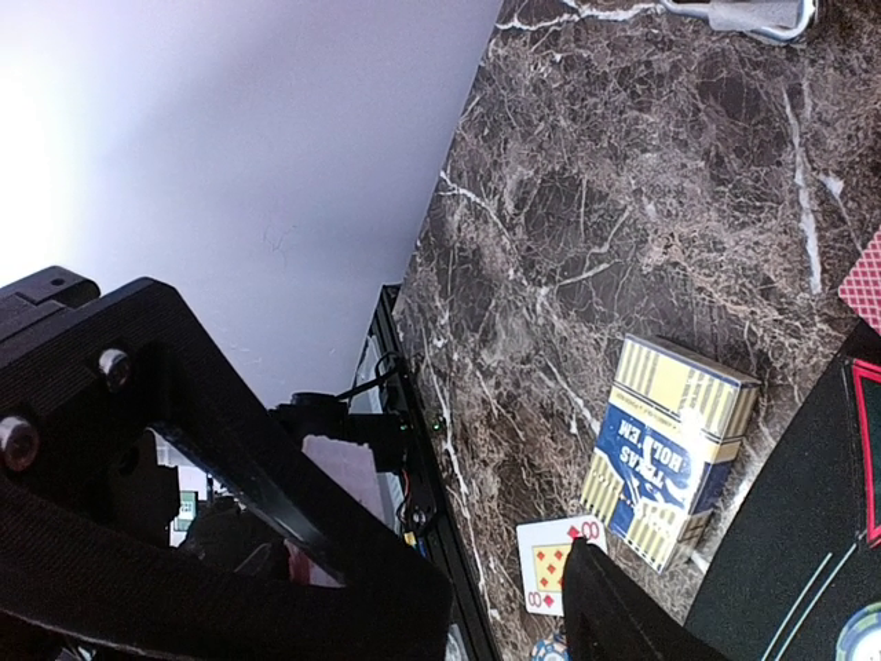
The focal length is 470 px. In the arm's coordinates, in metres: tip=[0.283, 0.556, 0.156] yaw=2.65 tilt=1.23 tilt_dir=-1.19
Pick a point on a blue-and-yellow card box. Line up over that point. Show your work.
Blue-and-yellow card box: at (680, 409)
Spot straight below the gripper: (749, 490)
Offset right in the picture ~ -0.023 m
Offset up in the picture ~ 0.035 m
Picture right, in the arm's axes = (cos(yaw), sin(yaw)) = (cos(2.65), sin(2.65)) = (-0.882, 0.472)
Picture up, in the arm's axes = (-sin(yaw), cos(yaw)) = (-0.472, -0.882)
Move = offset right * picture right + offset up * picture up = -0.023 * (-0.882, 0.472) + 0.035 * (-0.472, -0.882) = (0.004, -0.042) m
Target = tip + move = (0.283, 0.556) + (0.004, -0.042) = (0.287, 0.514) m
Distance to move = sqrt(0.004**2 + (-0.042)**2) = 0.042 m
Lined up already (within 0.02 m)? 0.042 >= 0.02, so no
